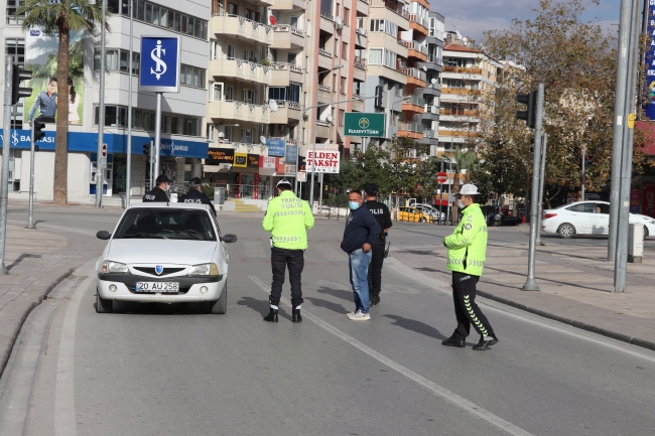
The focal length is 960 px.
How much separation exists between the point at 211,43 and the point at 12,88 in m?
52.1

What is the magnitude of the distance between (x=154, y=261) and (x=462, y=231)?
402 centimetres

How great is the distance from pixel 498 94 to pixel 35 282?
36315mm

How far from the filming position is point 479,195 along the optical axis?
34.8ft

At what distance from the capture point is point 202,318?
12.3 meters

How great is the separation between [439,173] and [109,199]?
22.4 meters

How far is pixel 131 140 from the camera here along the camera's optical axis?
56.3 m

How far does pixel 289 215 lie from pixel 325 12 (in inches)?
2710

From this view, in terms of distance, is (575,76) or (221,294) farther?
(575,76)

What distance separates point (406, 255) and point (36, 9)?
1267 inches

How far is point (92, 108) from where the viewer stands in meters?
57.3

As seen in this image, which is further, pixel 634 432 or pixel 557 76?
pixel 557 76

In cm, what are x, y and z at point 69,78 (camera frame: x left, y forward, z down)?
(1526, 5691, -827)

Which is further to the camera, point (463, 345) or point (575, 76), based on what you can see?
point (575, 76)

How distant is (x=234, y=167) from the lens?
68.3 meters

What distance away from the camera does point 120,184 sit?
59031mm

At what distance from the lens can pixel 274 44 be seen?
7238 centimetres

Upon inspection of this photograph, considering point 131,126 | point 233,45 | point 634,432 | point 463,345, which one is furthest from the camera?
point 233,45

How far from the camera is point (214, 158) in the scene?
66.4 meters

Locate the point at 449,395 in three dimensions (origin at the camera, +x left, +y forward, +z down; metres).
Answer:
(-1.00, 7.87, 1.45)

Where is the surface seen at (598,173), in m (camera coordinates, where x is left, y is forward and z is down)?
(-13.90, 49.50, -2.28)

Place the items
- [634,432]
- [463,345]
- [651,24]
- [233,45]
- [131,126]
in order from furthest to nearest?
[233,45]
[131,126]
[651,24]
[463,345]
[634,432]

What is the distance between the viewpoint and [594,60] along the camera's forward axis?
45.0m
